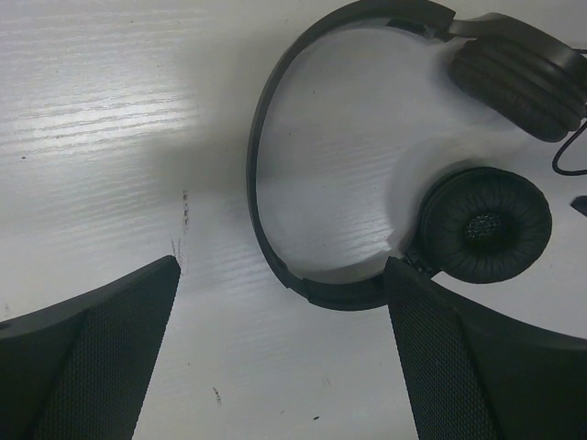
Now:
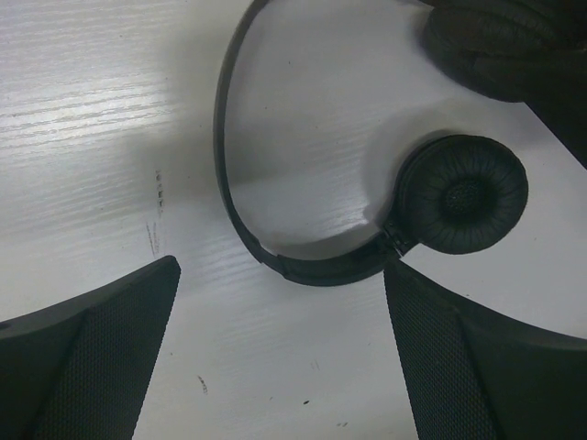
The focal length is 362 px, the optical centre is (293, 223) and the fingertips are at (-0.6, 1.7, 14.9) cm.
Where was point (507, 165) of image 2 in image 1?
[529, 200]
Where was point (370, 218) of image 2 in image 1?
[393, 245]
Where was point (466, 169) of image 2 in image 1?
[487, 202]
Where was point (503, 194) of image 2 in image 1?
[525, 227]
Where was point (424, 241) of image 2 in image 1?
[445, 269]
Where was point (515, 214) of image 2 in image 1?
[538, 247]
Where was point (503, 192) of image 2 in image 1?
[526, 226]
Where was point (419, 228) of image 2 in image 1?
[441, 257]
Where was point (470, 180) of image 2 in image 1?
[492, 212]
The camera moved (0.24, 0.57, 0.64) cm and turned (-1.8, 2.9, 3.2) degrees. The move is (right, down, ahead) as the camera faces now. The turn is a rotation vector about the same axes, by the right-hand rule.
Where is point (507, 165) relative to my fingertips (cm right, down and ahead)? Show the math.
In image 1: (529, 200)
Lens distortion: small
Without the rotation = (529, 200) rotated by (1.8, -2.9, -3.2) degrees = (502, 177)
Disparity in y = 177 - 165 = 12 px
Pixels from centre = 177 - 223 = -46 px
Depth = (focal length * move down - pixels from centre * move ahead) / disparity = (362 * 0.57 - (-46) * 0.64) / 12 = (206.34 - (-29.44)) / 12 = 235.78 / 12 = 19.6 cm
Right of the camera ~ 11.8 cm
Down from the camera ~ -3.2 cm
From the fingertips = (right, down, depth) - fingertips = (11.8, -3.2, 19.6) - (-0.6, 1.7, 14.9) = (12.4, -4.9, 4.7) cm
Between the fingers? no
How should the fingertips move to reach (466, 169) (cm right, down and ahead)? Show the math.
In image 1: (487, 202)
Lens distortion: small
Without the rotation = (487, 202) rotated by (1.8, -2.9, -3.2) degrees = (463, 181)
Disparity in y = 181 - 169 = 12 px
Pixels from centre = 181 - 223 = -42 px
Depth = (focal length * move down - pixels from centre * move ahead) / disparity = (362 * 0.57 - (-42) * 0.64) / 12 = (206.34 - (-26.88)) / 12 = 233.22 / 12 = 19.4 cm
Right of the camera = (x - centre x) * depth / focal length = (466 - 293) * 19.4 / 362 = 9.3 cm
Down from the camera = (y - centre y) * depth / focal length = (169 - 223) * 19.4 / 362 = -2.9 cm
From the fingertips = (right, down, depth) - fingertips = (9.3, -2.9, 19.4) - (-0.6, 1.7, 14.9) = (9.9, -4.6, 4.5) cm
Between the fingers? no
